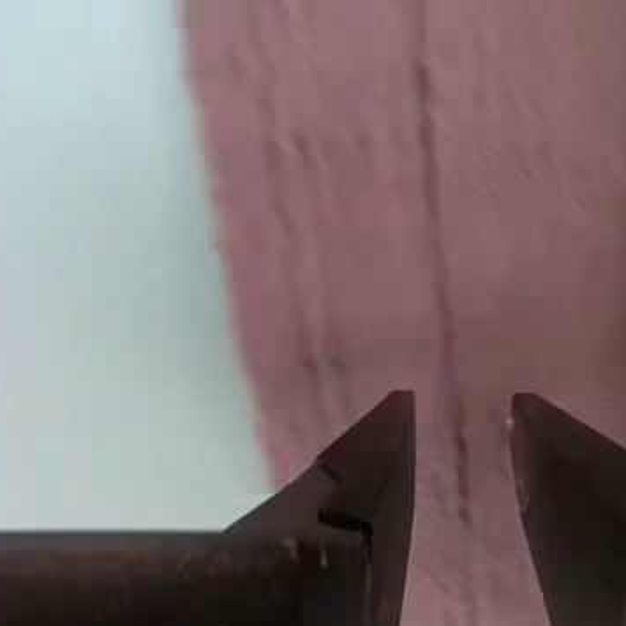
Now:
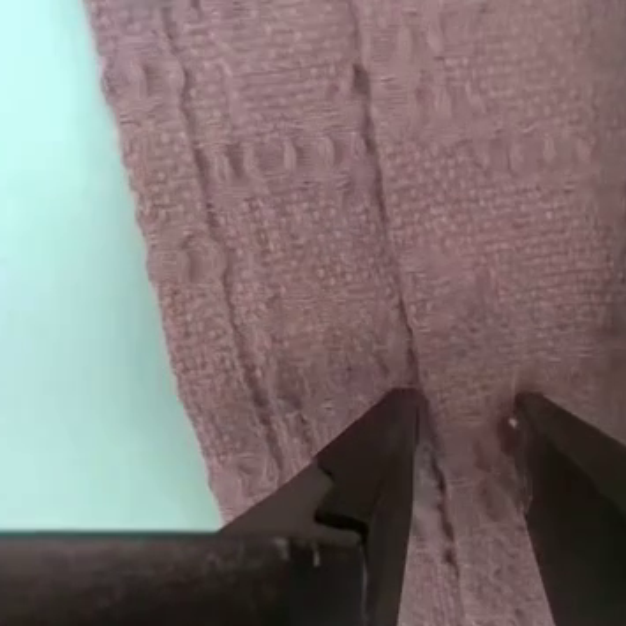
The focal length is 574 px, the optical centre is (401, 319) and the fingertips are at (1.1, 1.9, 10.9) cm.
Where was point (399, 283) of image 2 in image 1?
[443, 269]
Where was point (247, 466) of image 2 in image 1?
[294, 422]
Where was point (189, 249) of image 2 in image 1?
[257, 226]
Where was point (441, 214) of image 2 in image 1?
[487, 211]
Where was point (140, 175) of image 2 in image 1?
[218, 157]
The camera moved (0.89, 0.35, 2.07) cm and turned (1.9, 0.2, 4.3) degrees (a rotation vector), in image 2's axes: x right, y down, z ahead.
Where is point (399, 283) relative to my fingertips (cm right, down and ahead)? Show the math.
Same point in image 1: (443, 269)
Lens distortion: small
Without the rotation = (443, 269) rotated by (-1.9, -0.2, -4.3) degrees = (438, 285)
Shift in x = 438 - 399 = 39 px
Pixels from centre = 438 - 401 = 37 px
Depth = (focal length × move right - pixels from centre × move ahead) / shift = (574 × 0.89 - 37 × 2.07) / 39 = (510.86 - 76.59) / 39 = 434.27 / 39 = 11.1 cm
Right of the camera = (x - centre x) × depth / focal length = (399 - 401) × 11.1 / 574 = 0.0 cm
Down from the camera = (y - centre y) × depth / focal length = (283 - 319) × 11.1 / 574 = -0.7 cm
Offset = (right, down, depth) - fingertips = (0.0, -0.7, 11.1) - (1.1, 1.9, 10.9) = (-1.1, -2.6, 0.2) cm
Between the fingers? no
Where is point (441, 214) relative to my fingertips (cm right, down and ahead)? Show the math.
Same point in image 1: (487, 211)
Lens distortion: small
Without the rotation = (487, 211) rotated by (-1.9, -0.2, -4.3) degrees = (477, 225)
Shift in x = 477 - 441 = 36 px
Pixels from centre = 477 - 401 = 76 px
Depth = (focal length × move right - pixels from centre × move ahead) / shift = (574 × 0.89 - 76 × 2.07) / 36 = (510.86 - 157.32) / 36 = 353.54 / 36 = 9.8 cm
Right of the camera = (x - centre x) × depth / focal length = (441 - 401) × 9.8 / 574 = 0.7 cm
Down from the camera = (y - centre y) × depth / focal length = (214 - 319) × 9.8 / 574 = -1.8 cm
Offset = (right, down, depth) - fingertips = (0.7, -1.8, 9.8) - (1.1, 1.9, 10.9) = (-0.4, -3.7, -1.1) cm
Between the fingers? no
